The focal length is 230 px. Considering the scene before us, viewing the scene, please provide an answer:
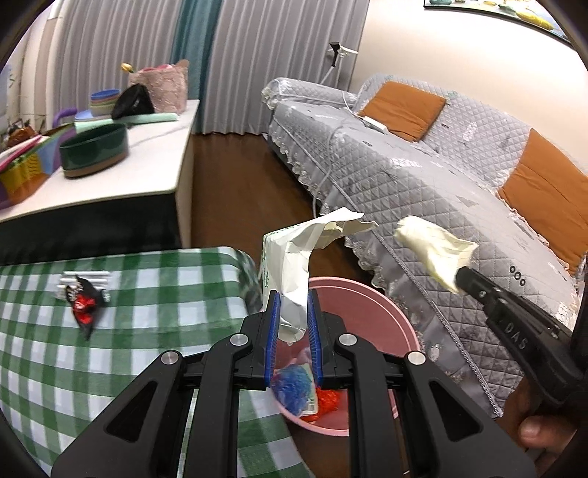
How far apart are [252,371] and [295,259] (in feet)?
0.238

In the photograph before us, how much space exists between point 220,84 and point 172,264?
1950mm

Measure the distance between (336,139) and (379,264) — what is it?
0.485m

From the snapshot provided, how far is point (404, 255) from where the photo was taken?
1.815 ft

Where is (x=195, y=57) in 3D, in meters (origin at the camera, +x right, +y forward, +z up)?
(-0.796, 1.252, 1.467)

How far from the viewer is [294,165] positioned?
1.134 m

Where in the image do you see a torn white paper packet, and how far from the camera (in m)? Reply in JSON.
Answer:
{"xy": [290, 264], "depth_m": 0.126}

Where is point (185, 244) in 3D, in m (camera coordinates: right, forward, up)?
(-0.180, 0.343, -0.008)

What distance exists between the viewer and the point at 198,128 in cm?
174.8

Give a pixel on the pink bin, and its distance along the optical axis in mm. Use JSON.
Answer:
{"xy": [371, 305], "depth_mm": 363}

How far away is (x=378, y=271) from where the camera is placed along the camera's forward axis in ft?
2.138

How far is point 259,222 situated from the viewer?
936 millimetres

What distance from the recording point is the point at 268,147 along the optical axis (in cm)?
176.9

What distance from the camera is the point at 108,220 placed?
0.739 feet

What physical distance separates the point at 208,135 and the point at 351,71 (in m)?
1.547

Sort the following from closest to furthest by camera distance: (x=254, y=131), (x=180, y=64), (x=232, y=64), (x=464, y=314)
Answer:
(x=464, y=314), (x=180, y=64), (x=232, y=64), (x=254, y=131)

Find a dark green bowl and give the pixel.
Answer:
[96,154]

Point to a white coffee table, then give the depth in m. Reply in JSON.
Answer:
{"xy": [121, 172], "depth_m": 0.256}

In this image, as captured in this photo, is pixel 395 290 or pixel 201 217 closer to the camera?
pixel 395 290

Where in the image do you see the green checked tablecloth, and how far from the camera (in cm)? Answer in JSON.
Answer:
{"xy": [147, 331], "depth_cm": 19.8}

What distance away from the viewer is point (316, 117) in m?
0.953

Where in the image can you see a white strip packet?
(95,280)

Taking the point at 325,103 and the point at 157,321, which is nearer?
the point at 157,321
